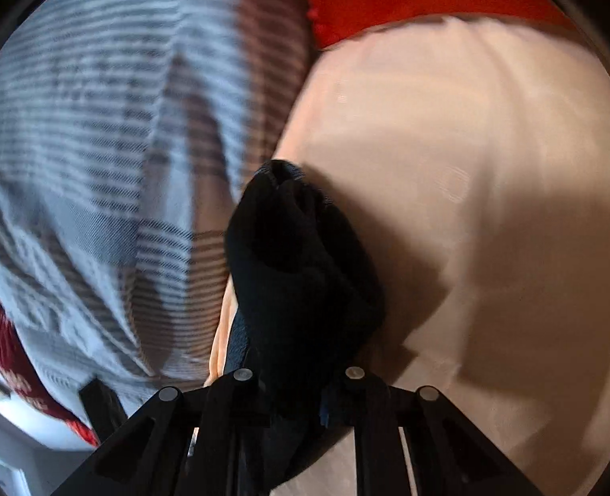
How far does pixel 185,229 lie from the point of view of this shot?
I'd estimate 20.3 centimeters.
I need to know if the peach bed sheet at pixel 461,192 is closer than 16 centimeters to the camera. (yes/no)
yes
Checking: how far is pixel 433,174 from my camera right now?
Estimated at 9.0 centimeters.
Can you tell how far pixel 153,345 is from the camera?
Depth: 27.9 centimeters.
